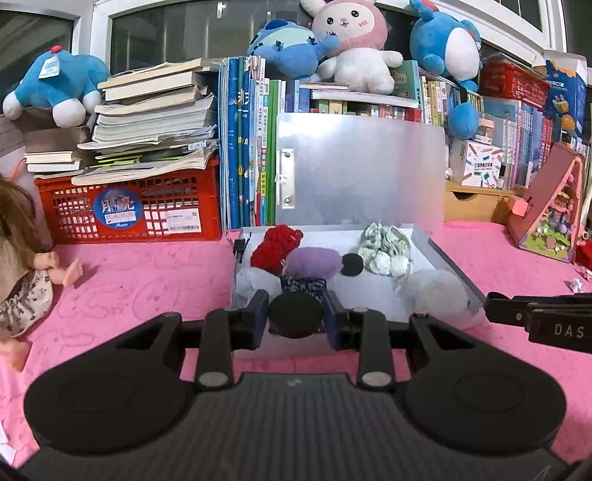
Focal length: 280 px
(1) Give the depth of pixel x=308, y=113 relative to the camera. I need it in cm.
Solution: 43.5
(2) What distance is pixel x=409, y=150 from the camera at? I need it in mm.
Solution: 459
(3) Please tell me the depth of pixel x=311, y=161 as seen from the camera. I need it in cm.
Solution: 45.1
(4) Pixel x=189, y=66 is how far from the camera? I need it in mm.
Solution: 324
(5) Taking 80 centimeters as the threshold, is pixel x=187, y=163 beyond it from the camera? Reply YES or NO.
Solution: NO.
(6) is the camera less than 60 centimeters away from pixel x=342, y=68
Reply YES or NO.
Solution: YES.
